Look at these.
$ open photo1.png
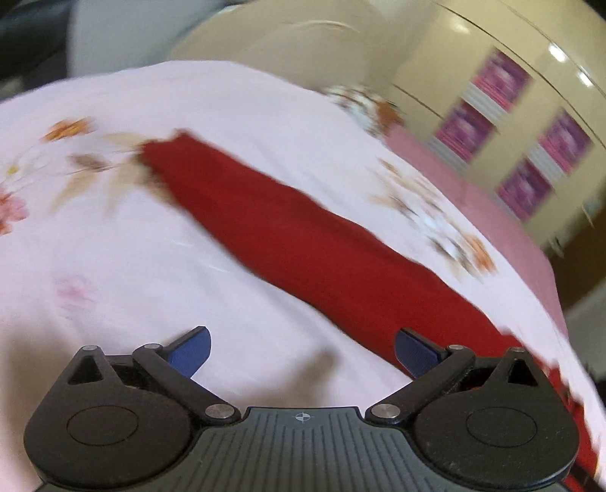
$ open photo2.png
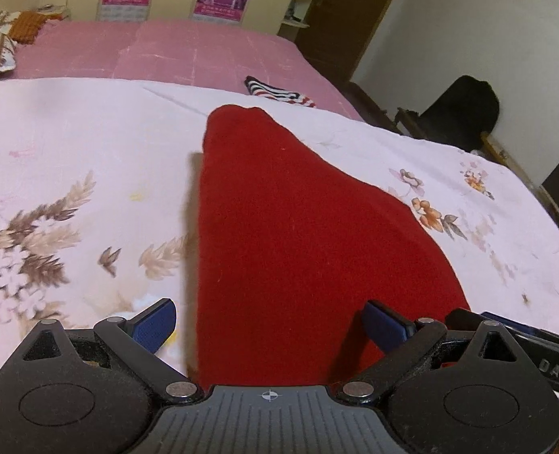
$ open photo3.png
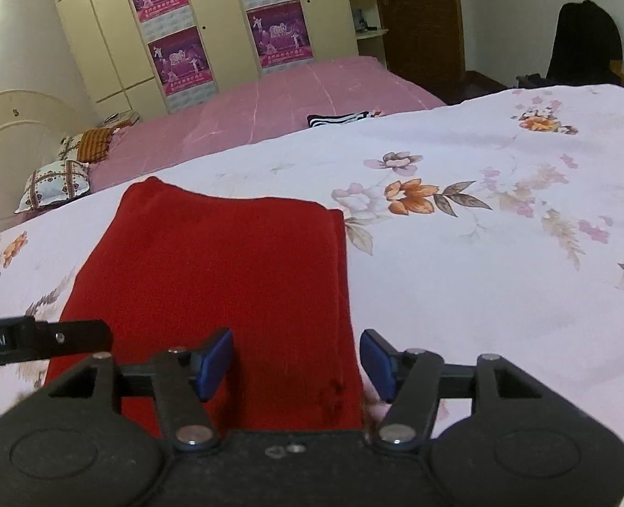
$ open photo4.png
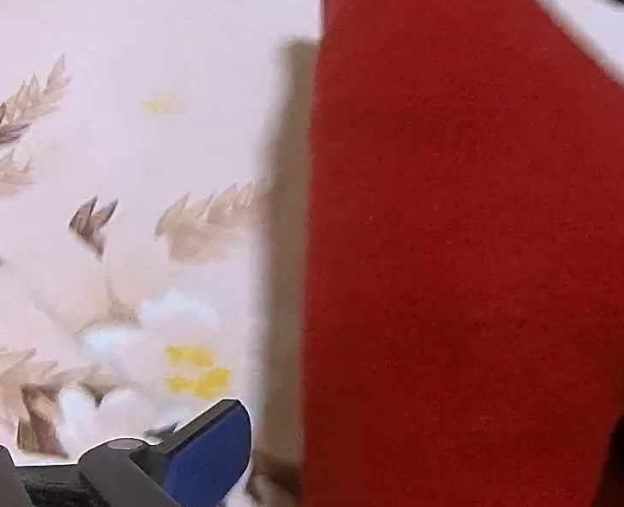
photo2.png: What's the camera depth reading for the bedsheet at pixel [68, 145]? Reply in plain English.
Its depth is about 8.9 in.
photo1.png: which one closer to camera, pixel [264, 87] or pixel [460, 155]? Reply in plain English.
Pixel [264, 87] is closest.
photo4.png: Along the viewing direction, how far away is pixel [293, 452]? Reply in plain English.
Around 6.5 in.
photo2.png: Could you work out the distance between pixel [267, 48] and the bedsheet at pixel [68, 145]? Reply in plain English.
56.3 in or so.
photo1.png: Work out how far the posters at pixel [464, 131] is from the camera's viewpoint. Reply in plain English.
76.0 in from the camera.
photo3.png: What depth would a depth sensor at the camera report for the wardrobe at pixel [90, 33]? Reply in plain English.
It's about 67.6 in away.
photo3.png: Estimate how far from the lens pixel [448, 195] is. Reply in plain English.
It's 11.5 in away.
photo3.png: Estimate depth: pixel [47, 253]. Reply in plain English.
I'd estimate 14.6 in.
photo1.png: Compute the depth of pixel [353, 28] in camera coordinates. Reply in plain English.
42.3 in.
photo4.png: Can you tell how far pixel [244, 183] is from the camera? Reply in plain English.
8.9 in.
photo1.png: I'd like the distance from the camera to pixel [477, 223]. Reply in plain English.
43.5 in or so.
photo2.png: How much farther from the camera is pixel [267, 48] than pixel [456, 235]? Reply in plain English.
Depth difference is 39.8 in.
